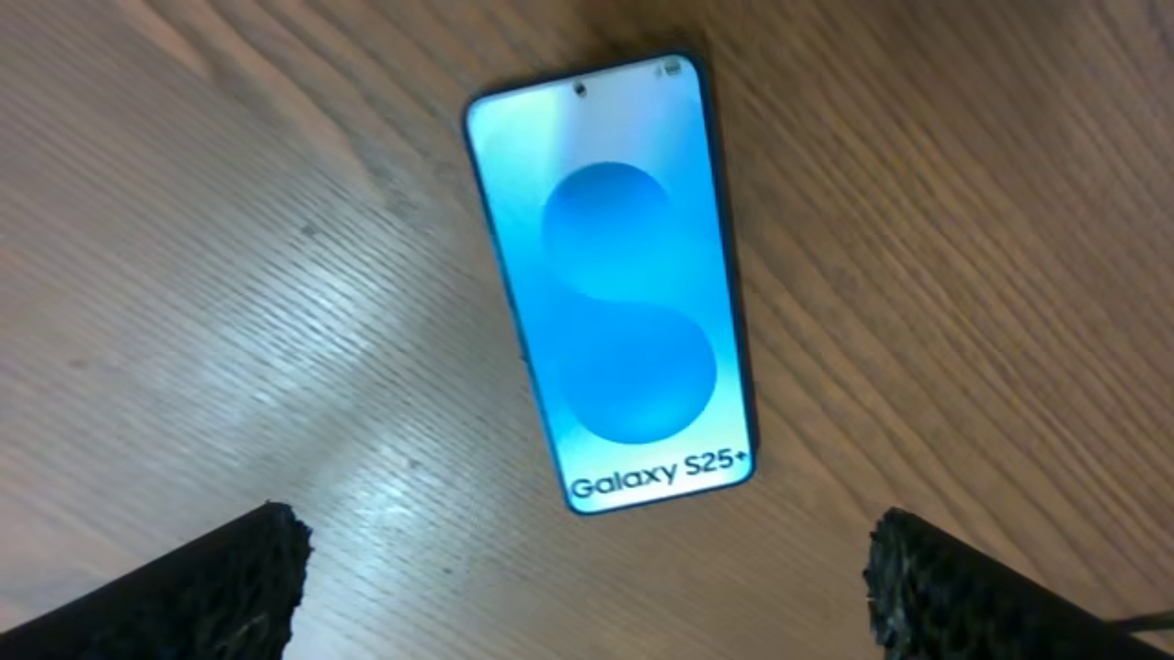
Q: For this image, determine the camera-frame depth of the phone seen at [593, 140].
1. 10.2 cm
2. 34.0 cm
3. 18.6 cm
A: 3. 18.6 cm
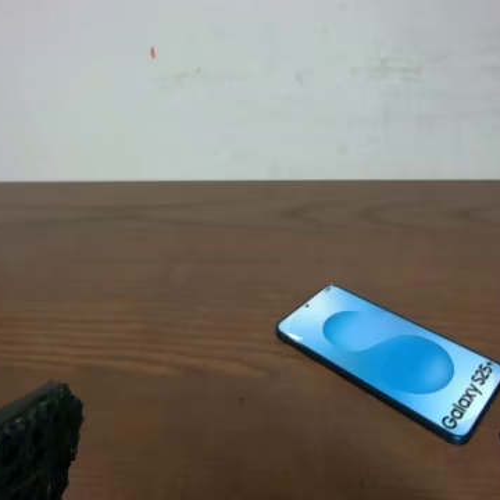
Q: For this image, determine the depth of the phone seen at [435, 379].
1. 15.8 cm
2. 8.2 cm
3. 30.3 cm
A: 3. 30.3 cm
